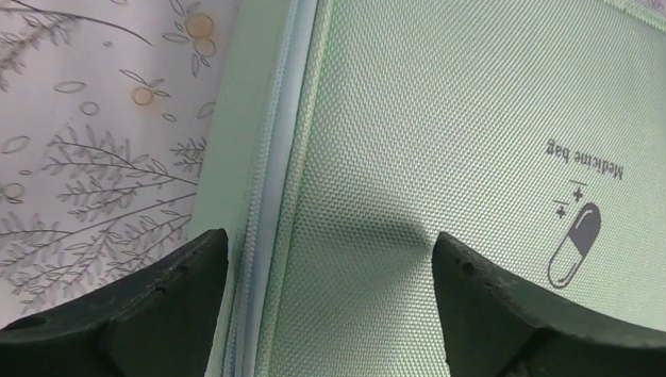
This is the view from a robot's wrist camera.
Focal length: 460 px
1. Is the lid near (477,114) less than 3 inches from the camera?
no
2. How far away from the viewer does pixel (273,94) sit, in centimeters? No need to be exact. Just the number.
13
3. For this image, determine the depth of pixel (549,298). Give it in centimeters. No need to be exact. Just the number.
9
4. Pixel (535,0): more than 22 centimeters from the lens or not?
no
